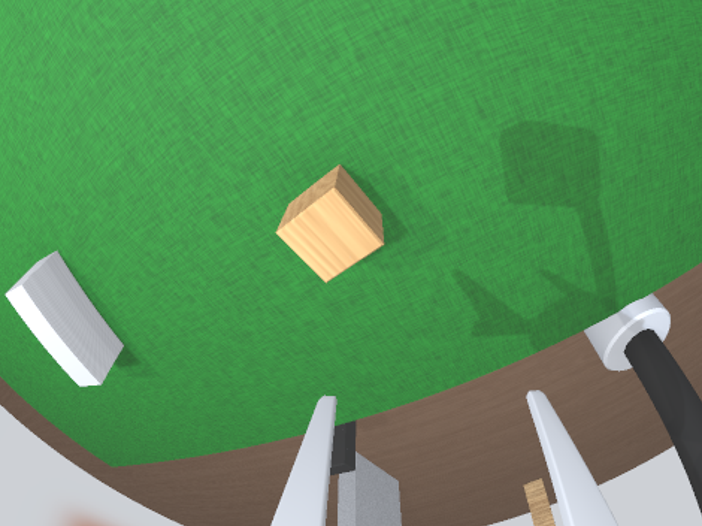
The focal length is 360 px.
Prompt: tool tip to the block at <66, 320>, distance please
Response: Roughly 326 mm

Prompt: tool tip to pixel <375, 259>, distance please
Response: Roughly 160 mm

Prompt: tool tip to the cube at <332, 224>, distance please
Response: Roughly 116 mm

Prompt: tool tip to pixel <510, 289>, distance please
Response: Roughly 195 mm

